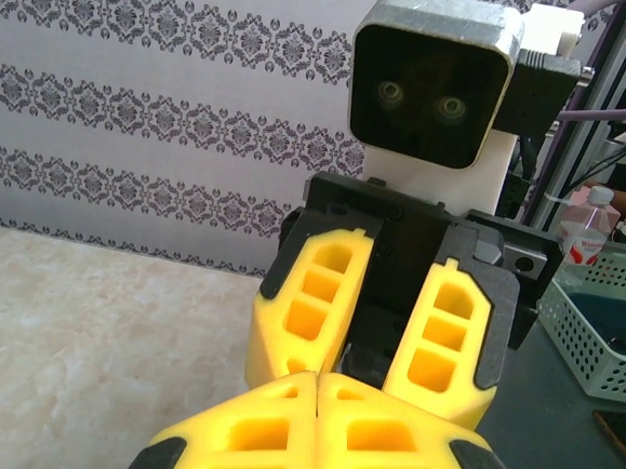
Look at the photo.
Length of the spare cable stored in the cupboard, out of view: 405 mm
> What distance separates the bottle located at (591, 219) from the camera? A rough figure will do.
67 cm
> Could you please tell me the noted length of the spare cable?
405 mm
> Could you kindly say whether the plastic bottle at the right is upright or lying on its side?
It is upright.
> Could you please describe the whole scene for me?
Yellow and black gripper fingers reach in from the bottom of the photo, facing another robot gripper with yellow fingers and a camera-like module mounted on it. Behind them are a pale marbled surface and a light wall with bands of dark ornamental patterns. On the right, there is a plastic bottle by a perforated basket.
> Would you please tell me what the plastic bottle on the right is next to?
The bottle is next to a pale perforated basket.
